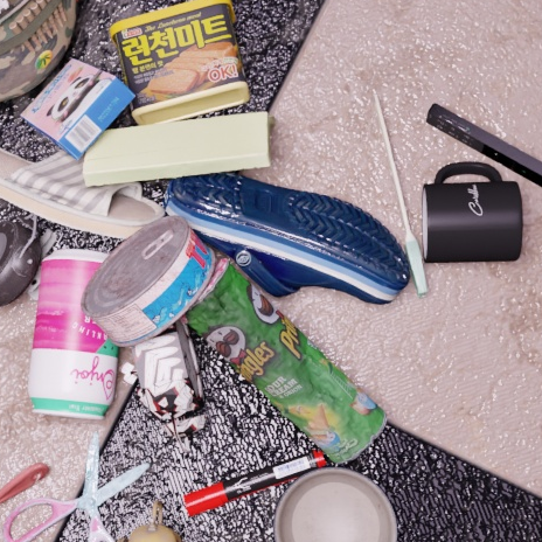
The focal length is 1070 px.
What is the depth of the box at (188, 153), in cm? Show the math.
Edge pixels: (82, 160), (270, 137)
True size across the view ≈ 19.2 cm
Size in the image = √((270 − 82)² + (160 − 137)²) = 189 px
Depth = focal length × true size / size in the image = 1070 × 19.2 / 189 = 108.7 cm
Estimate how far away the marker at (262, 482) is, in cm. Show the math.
Edge pixels: (183, 507), (324, 454)
True size across the view ≈ 15.0 cm
Size in the image = √((324 − 183)² + (507 − 454)²) = 151 px
Depth = focal length × true size / size in the image = 1070 × 15.0 / 151 = 106.3 cm
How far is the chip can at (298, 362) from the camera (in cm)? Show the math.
Edge pixels: (209, 291), (367, 446)
True size across the view ≈ 21.1 cm
Size in the image = √((367 − 209)² + (446 − 291)²) = 221 px
Depth = focal length × true size / size in the image = 1070 × 21.1 / 221 = 102.2 cm
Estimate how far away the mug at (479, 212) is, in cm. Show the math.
Edge pixels: (472, 161), (472, 262)
True size across the view ≈ 9.9 cm
Size in the image = 262 − 161 = 101 px
Depth = focal length × true size / size in the image = 1070 × 9.9 / 101 = 104.9 cm
